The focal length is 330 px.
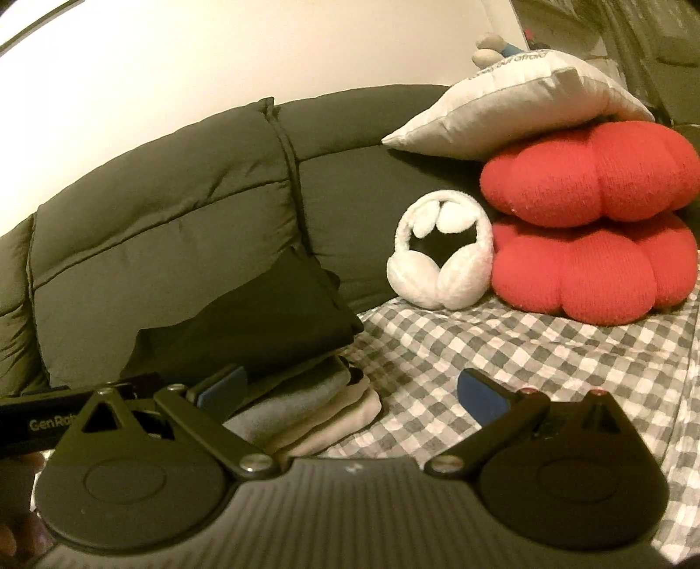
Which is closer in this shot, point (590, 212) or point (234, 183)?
point (590, 212)

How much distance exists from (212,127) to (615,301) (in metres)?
0.654

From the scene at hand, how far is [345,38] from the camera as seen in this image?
2.144 ft

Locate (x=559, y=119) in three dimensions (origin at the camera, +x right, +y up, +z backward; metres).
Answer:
(0.228, 0.187, -0.264)

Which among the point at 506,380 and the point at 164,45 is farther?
the point at 164,45

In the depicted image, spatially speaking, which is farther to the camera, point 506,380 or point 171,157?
point 171,157

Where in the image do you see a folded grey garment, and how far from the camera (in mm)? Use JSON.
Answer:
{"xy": [289, 403], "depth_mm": 253}

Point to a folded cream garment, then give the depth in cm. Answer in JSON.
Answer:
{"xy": [350, 409], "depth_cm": 28.6}

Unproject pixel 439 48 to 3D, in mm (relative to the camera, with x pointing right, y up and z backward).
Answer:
(266, 735, -754)

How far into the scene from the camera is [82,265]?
1.390 feet

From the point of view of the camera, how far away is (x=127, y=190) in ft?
1.469

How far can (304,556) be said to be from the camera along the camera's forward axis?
0.113 ft

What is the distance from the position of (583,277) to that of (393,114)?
19.15 inches

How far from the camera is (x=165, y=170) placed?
1.518 ft

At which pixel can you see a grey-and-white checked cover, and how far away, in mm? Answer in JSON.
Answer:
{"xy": [503, 350], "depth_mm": 320}

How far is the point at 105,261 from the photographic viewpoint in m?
0.430

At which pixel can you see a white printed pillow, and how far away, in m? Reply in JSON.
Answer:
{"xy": [516, 110], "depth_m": 0.295}

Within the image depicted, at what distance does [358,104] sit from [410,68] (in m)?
0.325

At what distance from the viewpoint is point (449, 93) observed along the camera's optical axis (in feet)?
1.290

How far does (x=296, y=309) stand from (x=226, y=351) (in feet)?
0.226

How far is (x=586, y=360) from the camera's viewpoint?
0.829ft
